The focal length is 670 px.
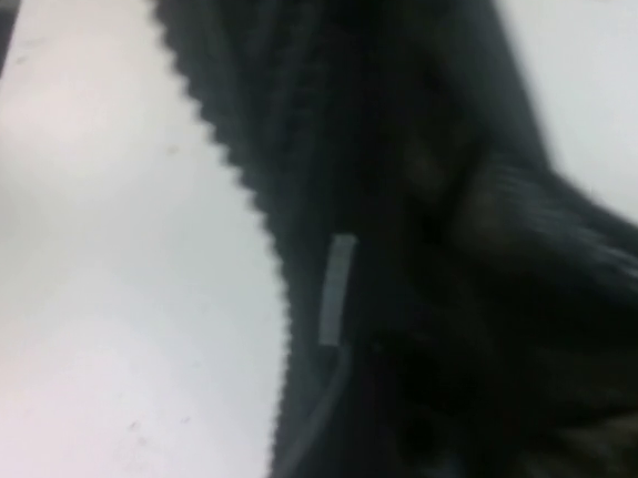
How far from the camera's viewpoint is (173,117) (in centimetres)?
53.4

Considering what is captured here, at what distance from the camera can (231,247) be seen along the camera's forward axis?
47.5cm

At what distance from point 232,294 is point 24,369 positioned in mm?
138

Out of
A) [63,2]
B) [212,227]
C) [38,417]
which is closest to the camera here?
[38,417]

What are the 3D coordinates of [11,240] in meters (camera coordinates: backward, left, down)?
(-0.459, 0.213, 0.001)

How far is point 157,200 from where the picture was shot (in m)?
0.489

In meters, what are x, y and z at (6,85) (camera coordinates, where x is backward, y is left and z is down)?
(-0.524, 0.245, -0.120)

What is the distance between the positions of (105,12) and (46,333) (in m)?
0.300

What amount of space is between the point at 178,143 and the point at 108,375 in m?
0.192

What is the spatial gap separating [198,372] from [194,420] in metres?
0.031

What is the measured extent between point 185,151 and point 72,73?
0.389 feet

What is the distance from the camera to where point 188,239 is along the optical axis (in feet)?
1.556

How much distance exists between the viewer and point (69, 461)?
389mm

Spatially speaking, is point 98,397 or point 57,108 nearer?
point 98,397

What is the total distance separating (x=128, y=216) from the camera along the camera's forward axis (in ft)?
1.568

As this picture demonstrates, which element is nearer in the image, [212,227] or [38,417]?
[38,417]

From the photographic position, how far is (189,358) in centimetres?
42.7

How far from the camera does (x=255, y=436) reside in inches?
15.89

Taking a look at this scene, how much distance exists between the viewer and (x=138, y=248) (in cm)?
46.5

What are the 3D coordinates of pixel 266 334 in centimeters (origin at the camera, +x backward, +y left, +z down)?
(-44.1, 3.5, 6.4)

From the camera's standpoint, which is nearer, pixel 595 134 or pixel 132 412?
pixel 132 412

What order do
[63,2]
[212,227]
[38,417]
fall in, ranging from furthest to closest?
[63,2] > [212,227] > [38,417]

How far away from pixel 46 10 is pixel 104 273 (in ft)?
0.864
